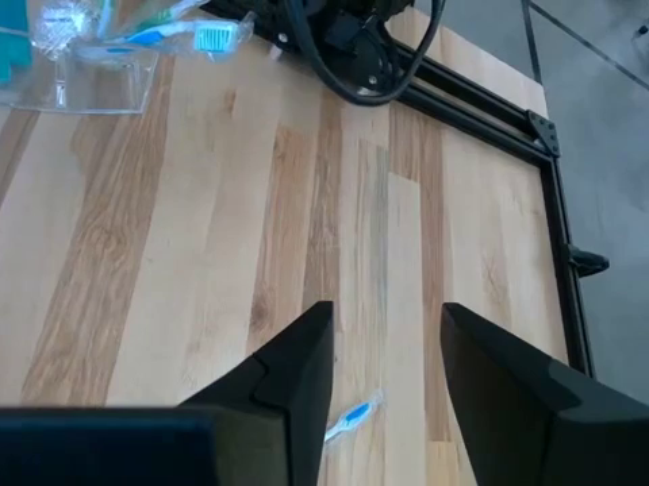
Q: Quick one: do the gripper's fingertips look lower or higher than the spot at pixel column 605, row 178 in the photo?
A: lower
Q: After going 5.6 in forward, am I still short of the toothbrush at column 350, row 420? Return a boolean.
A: true
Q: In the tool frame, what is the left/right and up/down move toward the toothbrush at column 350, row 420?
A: left by 0.3 in and down by 8.1 in
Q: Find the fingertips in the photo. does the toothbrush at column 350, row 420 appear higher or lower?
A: lower
